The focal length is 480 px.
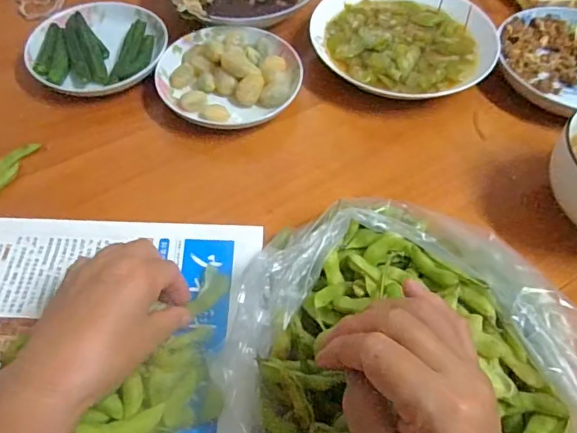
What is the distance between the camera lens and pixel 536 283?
0.353 m

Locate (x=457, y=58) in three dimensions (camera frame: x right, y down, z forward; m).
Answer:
(0.190, -0.178, 0.555)

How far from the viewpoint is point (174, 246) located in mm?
416

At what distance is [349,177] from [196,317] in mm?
211

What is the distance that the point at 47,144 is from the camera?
0.482m

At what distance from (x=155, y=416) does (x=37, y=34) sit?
46.0 cm

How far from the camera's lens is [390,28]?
0.581 m

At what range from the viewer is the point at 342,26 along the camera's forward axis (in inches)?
22.72

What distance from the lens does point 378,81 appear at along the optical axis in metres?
0.528

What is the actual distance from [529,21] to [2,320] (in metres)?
0.641

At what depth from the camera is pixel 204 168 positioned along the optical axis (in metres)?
0.484

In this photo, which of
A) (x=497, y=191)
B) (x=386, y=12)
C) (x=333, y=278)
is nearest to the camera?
(x=333, y=278)

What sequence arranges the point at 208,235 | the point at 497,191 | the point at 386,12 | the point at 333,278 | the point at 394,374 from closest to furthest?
1. the point at 394,374
2. the point at 333,278
3. the point at 208,235
4. the point at 497,191
5. the point at 386,12

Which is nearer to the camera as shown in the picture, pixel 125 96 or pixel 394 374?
pixel 394 374

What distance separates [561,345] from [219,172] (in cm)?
32.0

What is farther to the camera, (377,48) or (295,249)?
(377,48)

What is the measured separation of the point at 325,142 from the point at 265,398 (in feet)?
0.908

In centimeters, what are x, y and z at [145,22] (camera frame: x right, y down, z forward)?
(-17.4, -23.6, 58.2)

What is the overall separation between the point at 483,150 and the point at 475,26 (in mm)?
169

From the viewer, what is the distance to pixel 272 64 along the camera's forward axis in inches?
20.71

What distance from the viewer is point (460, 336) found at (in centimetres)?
26.9

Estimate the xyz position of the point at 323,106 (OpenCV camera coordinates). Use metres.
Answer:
(0.037, -0.119, 0.528)

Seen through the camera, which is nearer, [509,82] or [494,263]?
[494,263]
